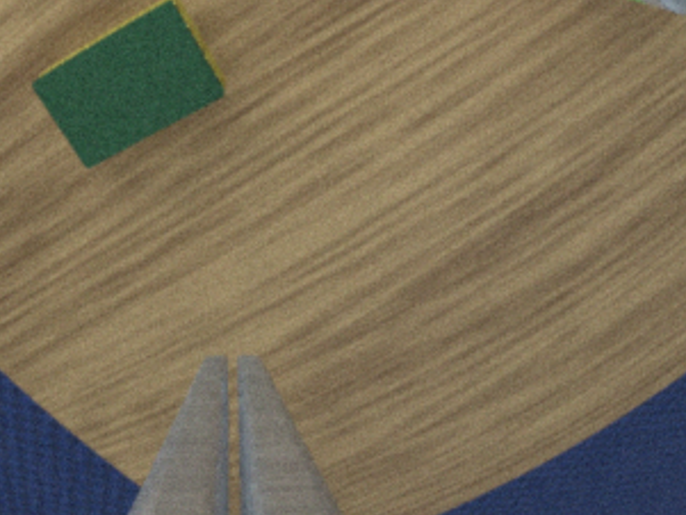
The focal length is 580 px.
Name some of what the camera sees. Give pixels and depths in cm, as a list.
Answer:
- sponge (131, 83): 30.1 cm

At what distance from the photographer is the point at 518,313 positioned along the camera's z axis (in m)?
0.496

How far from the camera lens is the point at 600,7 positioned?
1.184 ft

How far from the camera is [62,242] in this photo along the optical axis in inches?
15.13

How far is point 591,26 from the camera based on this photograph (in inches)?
14.45

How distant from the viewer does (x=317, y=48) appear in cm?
34.3

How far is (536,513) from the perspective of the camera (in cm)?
235.3

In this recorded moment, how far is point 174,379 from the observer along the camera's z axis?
47.1cm

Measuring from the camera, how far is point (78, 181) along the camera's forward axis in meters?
0.361
